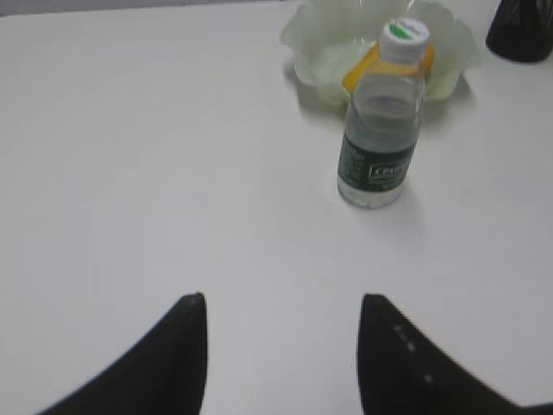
The z-distance from the camera to the point at (239, 228) is 427 mm.
A string stretched from the point at (52, 337) to the point at (428, 334) would measure 282 mm.
For the point at (303, 89) versus the point at (70, 290), the deeper object is the point at (303, 89).
The distance from the camera to the point at (52, 337) is 364 mm.
The point at (457, 352) sits 359 mm from the camera.
